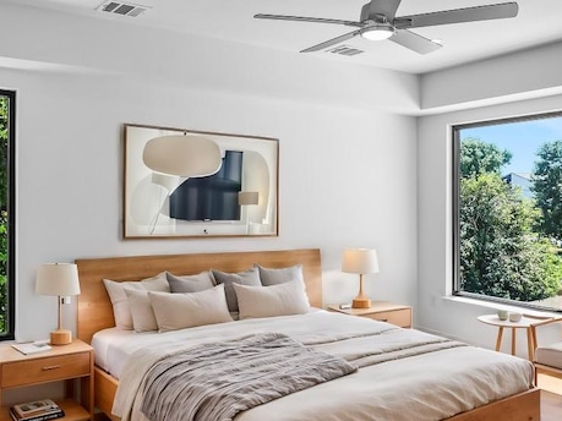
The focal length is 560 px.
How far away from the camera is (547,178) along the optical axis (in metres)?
5.21

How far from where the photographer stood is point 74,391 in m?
3.91

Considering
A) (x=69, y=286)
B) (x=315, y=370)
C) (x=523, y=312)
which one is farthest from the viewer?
(x=523, y=312)

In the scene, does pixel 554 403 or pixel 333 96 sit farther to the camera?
pixel 333 96

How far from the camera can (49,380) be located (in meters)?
3.45

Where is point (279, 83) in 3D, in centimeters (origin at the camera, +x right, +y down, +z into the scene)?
(-1, -108, 481)

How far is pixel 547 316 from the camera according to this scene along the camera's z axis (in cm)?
484

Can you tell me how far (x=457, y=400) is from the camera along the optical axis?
2984mm

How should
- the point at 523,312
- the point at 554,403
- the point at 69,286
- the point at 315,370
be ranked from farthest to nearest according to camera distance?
1. the point at 523,312
2. the point at 554,403
3. the point at 69,286
4. the point at 315,370

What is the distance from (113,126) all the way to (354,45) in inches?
81.1

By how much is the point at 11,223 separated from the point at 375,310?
10.3 feet

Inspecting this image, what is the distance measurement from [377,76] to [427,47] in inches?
80.5

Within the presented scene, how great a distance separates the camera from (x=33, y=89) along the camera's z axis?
3.85 m

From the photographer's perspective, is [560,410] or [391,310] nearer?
[560,410]

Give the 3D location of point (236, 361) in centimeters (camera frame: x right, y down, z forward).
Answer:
(-24, 81, 302)

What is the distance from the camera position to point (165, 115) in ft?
14.6

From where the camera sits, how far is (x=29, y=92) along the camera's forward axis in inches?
151

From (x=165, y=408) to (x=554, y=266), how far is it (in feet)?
12.7

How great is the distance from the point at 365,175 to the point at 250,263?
167cm

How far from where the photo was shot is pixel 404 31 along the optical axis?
322 centimetres

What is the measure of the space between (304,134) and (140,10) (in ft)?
6.77

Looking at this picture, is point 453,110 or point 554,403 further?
point 453,110

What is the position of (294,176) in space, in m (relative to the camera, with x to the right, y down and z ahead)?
(0.12, -0.31, 5.25)
